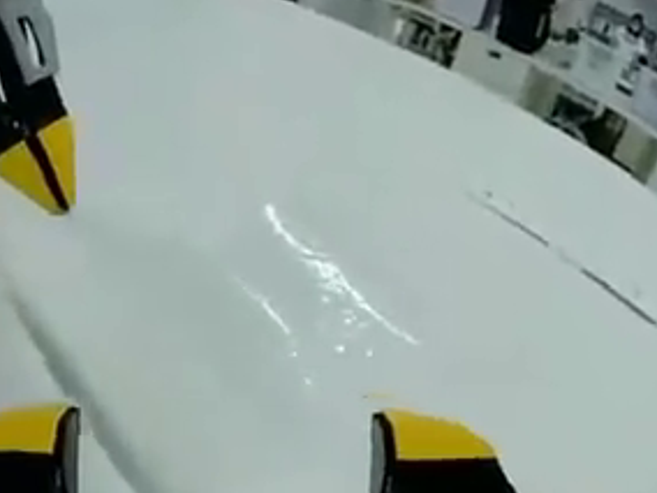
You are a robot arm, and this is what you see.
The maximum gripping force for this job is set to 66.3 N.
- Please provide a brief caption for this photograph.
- Gripper tips above a glossy work surface
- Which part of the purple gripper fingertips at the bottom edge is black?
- The fingertips are yellow and black, not purple.
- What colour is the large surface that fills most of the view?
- The large surface is white.
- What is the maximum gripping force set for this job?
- 66.3 N
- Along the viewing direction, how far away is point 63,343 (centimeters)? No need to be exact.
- Somewhere near 24 cm.
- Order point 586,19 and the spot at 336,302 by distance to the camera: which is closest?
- The spot at 336,302 is the nearer one.
